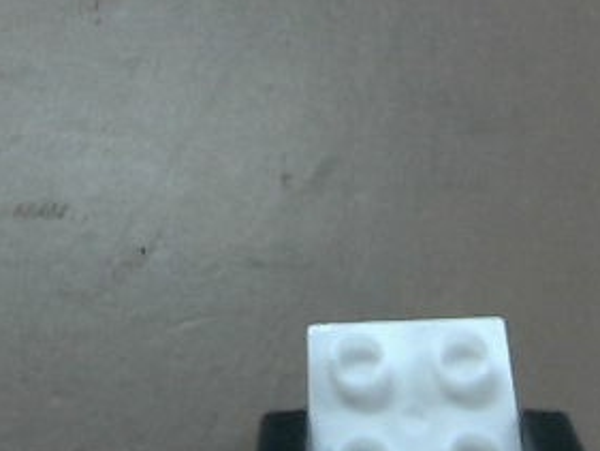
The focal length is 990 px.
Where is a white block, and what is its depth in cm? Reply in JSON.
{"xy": [415, 447], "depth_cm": 14.4}
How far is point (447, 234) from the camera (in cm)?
20.2
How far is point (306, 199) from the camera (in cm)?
20.7
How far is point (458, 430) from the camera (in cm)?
14.5
